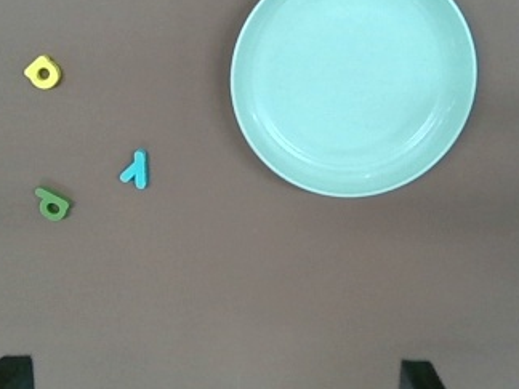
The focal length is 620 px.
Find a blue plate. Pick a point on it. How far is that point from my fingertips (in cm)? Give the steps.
Where the fingertips would meet: at (222, 373), depth ≈ 16.4 cm
Blue plate: at (353, 66), depth ≈ 51.9 cm
Ahead = object depth − fingertip depth = 51.9 − 16.4 = 35.5 cm
Right of the fingertips ≈ 8.6 cm
Down from the fingertips ≈ -12.8 cm
Distance = √(ahead² + right² + down²) = √(35.5² + 8.6² + (-12.8)²) = 38.7 cm
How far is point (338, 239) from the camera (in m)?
0.571
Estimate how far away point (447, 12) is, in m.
0.487
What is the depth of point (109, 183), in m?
0.558
